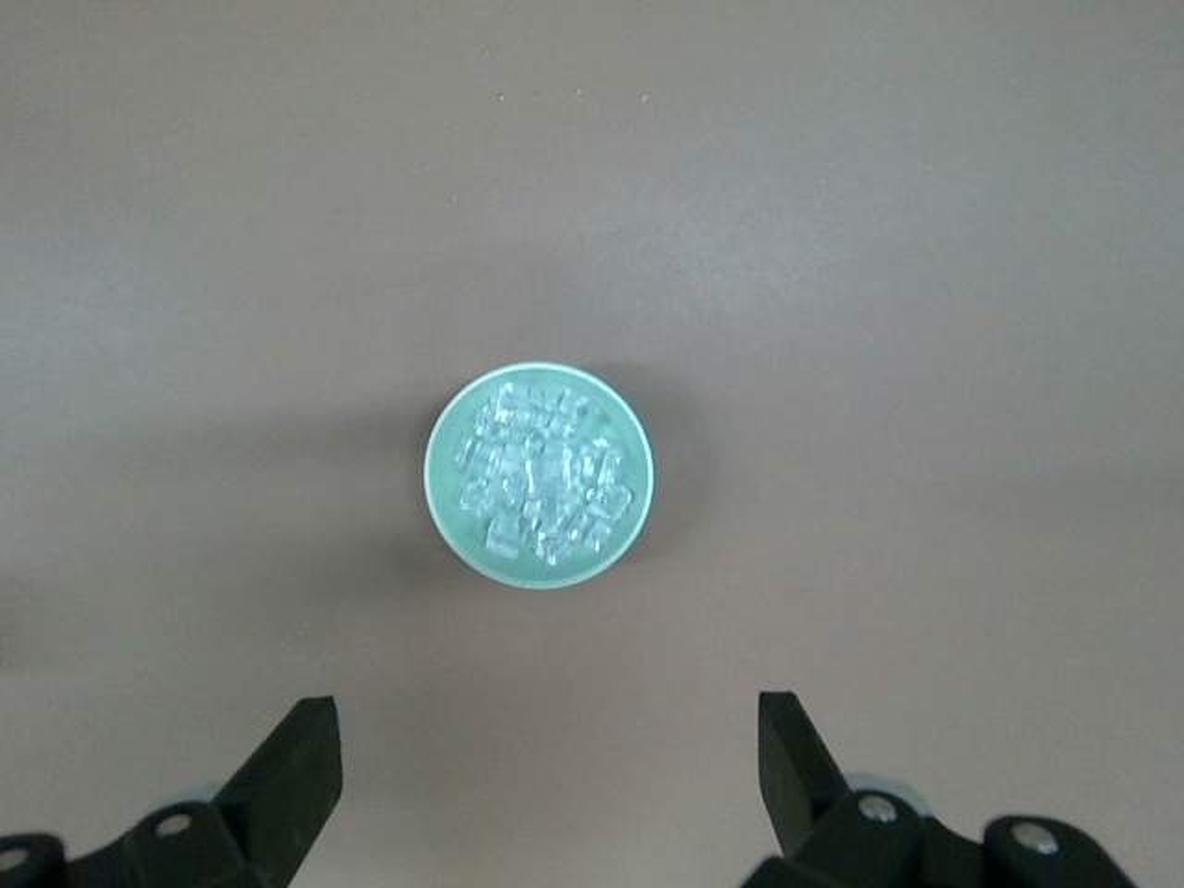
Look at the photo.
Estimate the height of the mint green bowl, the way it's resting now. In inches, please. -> ~1.8 inches
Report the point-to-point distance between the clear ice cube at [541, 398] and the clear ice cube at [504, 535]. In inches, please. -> ~3.5 inches
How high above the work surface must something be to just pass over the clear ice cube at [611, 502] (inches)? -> ~1.4 inches
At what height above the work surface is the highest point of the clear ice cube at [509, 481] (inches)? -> ~1.0 inches
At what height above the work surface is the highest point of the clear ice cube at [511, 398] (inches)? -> ~1.0 inches
